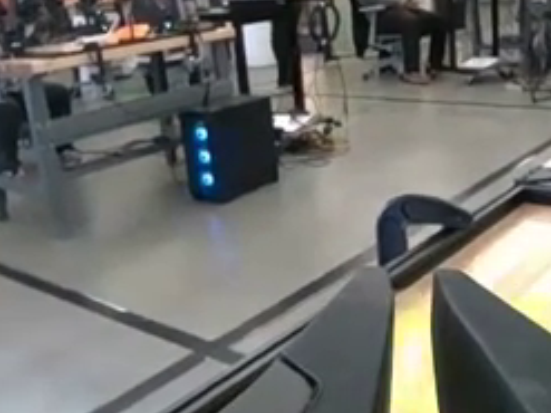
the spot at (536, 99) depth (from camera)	5.08 m
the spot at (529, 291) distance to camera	0.62 m
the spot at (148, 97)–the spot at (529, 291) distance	3.46 m
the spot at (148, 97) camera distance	3.90 m
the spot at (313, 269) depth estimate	2.96 m
